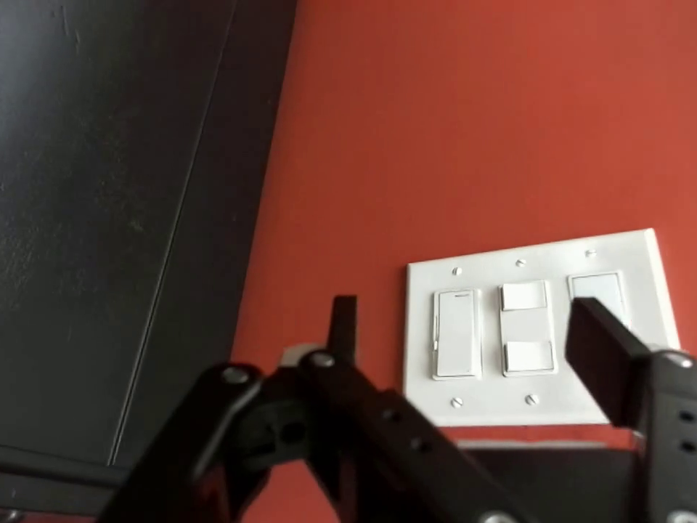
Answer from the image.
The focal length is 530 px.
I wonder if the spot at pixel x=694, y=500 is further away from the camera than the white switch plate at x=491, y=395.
No
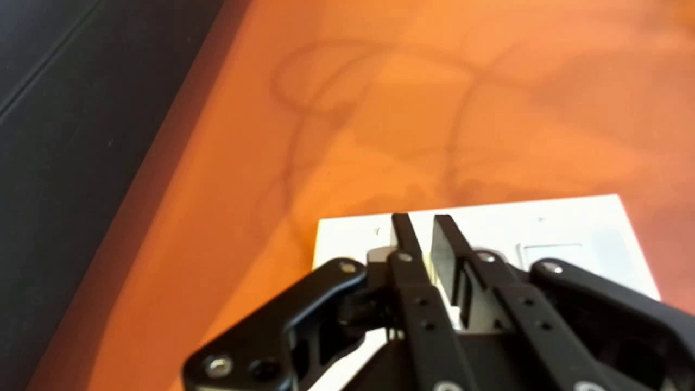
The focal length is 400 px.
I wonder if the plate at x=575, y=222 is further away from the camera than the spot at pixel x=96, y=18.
No
